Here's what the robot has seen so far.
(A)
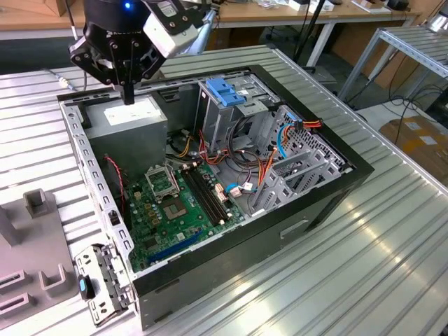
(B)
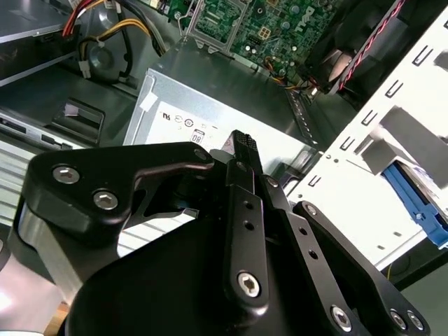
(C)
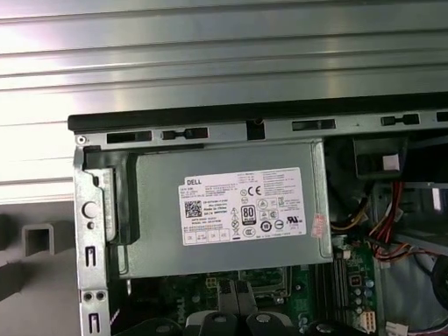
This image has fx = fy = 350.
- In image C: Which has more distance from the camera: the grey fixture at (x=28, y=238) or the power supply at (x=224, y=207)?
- That would be the grey fixture.
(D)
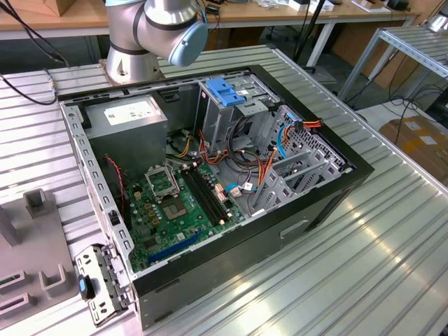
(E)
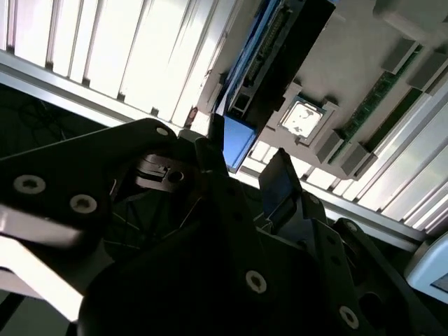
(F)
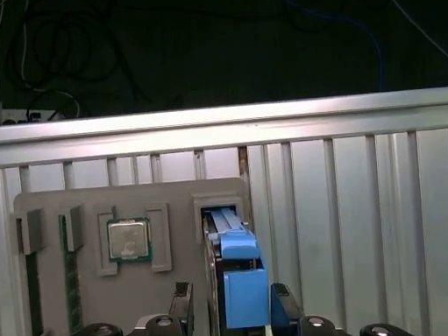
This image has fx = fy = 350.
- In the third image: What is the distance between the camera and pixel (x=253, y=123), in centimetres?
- The camera is 20.9 centimeters from pixel (x=253, y=123).
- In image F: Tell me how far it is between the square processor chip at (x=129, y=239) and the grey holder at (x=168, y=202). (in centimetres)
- Estimated: 4.5 centimeters.
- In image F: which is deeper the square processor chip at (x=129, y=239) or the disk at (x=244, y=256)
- The square processor chip is the farther one.
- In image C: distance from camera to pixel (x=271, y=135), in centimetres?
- The depth is 21.1 centimeters.
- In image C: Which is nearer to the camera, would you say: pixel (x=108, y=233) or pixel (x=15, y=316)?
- Pixel (x=108, y=233) is in front.
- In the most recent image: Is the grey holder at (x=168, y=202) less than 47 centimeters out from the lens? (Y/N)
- Y.
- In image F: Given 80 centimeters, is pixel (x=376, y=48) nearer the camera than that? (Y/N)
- N.
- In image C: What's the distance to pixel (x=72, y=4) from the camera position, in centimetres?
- Roughly 37.1 centimeters.
